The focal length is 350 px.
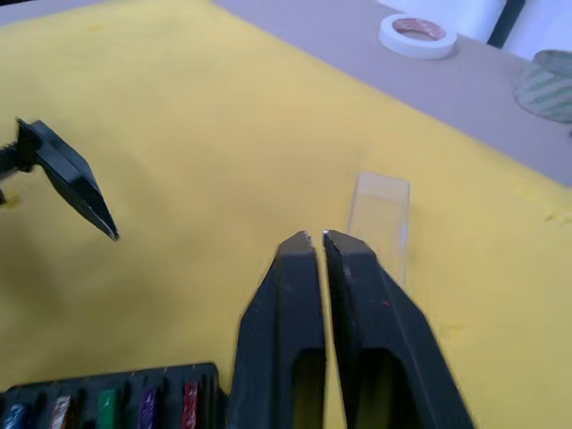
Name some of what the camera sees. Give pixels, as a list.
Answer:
- cover [381,223]

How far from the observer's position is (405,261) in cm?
21.7

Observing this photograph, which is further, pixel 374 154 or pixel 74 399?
pixel 374 154

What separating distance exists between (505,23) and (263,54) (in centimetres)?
73.8

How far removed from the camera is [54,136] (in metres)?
0.174

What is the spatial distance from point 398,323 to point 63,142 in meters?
0.178

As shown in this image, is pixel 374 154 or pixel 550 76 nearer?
pixel 374 154

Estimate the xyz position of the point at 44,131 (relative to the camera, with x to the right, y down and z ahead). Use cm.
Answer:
(-11.9, -4.0, 17.3)

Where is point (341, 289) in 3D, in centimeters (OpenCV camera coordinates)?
(1.1, 1.5, 7.2)

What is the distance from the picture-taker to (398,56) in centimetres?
45.0

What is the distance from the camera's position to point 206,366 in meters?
0.157

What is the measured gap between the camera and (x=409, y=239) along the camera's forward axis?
229 millimetres

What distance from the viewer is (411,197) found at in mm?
256

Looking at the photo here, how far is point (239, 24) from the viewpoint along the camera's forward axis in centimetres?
44.9

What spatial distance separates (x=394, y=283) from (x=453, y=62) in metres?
0.478

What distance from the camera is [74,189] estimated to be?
156mm

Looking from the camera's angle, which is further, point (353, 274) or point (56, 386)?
point (56, 386)

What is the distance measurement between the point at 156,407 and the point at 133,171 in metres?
0.174
